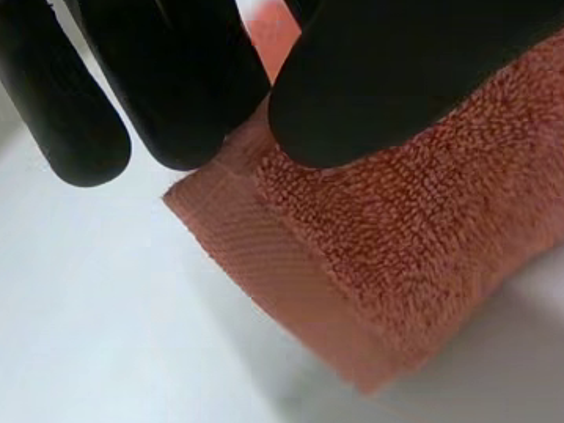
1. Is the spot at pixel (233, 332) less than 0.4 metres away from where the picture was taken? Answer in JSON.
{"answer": true}
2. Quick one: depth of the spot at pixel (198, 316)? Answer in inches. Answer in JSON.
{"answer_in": 8.9}
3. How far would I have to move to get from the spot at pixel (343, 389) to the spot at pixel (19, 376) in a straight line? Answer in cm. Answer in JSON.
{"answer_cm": 16.1}
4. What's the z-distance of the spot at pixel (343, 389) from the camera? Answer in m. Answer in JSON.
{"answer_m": 0.177}
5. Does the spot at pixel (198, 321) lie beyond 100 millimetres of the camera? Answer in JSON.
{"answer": true}
